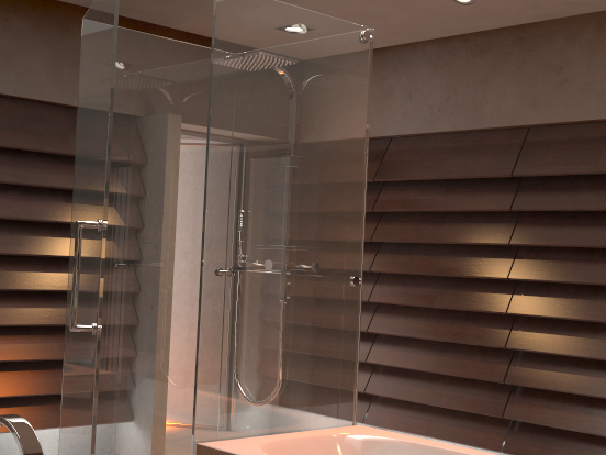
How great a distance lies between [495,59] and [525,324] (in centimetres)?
151

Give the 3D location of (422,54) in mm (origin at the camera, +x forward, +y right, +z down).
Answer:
(6068, 727, -1063)

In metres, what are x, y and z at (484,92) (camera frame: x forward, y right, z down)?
(5.74, 1.04, -0.78)

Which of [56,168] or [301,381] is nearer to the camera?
[301,381]

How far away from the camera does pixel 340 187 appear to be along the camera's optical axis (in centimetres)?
411

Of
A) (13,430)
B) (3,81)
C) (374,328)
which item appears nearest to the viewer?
(13,430)

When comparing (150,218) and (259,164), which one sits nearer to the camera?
(259,164)

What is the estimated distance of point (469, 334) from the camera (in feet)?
18.5

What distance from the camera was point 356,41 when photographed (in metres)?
4.17

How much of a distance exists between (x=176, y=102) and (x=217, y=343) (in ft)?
4.71

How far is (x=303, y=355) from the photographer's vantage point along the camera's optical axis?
3956mm

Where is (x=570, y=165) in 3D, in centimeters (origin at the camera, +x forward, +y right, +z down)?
(528, 140, -33)

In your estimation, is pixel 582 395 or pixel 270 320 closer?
pixel 270 320

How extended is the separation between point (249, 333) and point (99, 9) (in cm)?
139

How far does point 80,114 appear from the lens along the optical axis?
161 inches

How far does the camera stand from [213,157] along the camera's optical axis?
3.60 metres

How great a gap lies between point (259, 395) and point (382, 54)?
3.13 meters

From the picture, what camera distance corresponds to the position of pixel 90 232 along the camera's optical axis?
3.64m

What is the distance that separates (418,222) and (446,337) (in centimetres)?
73

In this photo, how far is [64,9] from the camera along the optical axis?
17.7ft

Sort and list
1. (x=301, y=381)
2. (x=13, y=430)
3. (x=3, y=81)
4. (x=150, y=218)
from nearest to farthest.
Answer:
(x=13, y=430) → (x=301, y=381) → (x=150, y=218) → (x=3, y=81)

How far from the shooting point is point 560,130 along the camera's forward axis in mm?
5467

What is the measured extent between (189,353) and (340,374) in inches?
35.0
